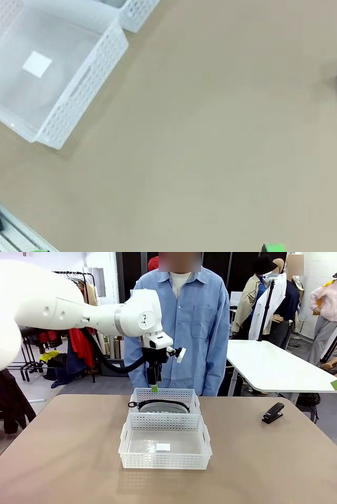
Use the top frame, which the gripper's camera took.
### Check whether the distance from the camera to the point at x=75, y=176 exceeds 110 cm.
No.

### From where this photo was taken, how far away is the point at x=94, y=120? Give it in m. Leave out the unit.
0.549

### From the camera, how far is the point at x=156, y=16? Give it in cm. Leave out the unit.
58.6

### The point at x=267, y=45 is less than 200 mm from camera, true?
No.

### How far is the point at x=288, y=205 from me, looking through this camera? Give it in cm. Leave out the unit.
43.7

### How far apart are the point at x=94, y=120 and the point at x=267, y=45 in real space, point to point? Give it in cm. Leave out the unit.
26.7

